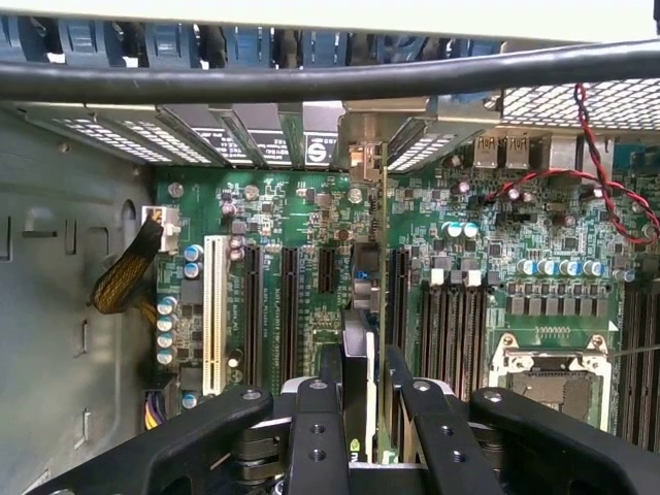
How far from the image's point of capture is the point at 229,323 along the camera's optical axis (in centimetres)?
22.8

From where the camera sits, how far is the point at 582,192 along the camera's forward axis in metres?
0.235

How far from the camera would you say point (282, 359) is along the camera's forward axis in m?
0.229

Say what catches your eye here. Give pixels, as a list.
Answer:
- gpu (362, 285)
- red-black wire (599, 165)

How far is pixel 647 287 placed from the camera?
22.8 cm

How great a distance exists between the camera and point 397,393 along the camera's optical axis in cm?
11.8

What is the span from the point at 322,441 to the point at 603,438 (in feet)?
0.192

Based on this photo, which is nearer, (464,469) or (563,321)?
(464,469)

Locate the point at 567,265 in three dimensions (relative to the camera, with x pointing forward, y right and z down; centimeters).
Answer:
(23.1, 13.7, 0.8)

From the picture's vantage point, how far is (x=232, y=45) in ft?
0.337

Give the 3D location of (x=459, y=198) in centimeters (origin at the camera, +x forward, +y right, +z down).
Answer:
(23.3, 7.5, -3.1)

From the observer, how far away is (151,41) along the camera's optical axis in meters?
0.101

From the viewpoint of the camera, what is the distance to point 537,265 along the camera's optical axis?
23.6cm

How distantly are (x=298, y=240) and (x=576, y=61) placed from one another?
0.543 feet

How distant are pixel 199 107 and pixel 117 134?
47mm

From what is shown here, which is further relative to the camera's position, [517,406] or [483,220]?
[483,220]

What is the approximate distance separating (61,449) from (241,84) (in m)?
0.157
